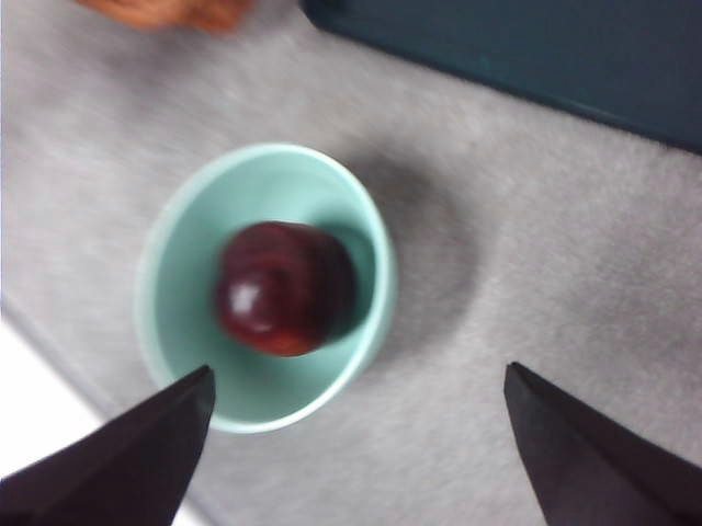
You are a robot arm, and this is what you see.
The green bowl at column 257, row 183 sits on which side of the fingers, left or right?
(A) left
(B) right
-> A
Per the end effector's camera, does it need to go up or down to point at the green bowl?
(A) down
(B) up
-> B
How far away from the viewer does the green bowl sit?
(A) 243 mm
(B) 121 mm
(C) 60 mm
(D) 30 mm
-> A
